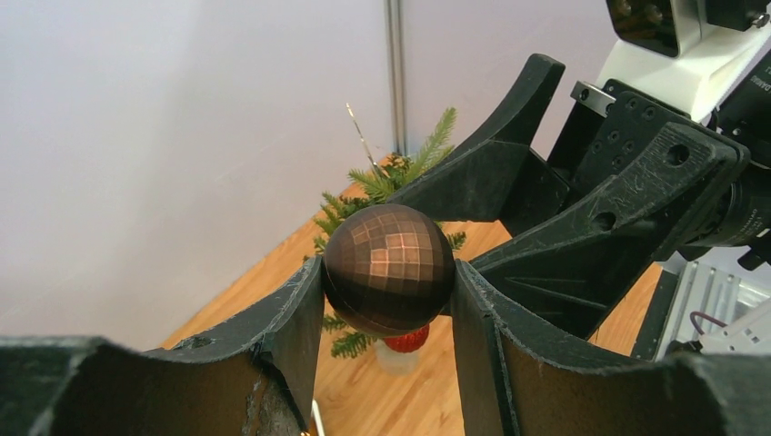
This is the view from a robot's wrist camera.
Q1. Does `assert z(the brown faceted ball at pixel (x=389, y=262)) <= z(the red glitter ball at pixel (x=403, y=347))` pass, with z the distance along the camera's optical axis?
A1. Yes.

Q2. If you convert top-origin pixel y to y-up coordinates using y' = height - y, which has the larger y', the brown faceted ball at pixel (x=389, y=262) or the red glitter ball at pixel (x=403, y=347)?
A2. The brown faceted ball.

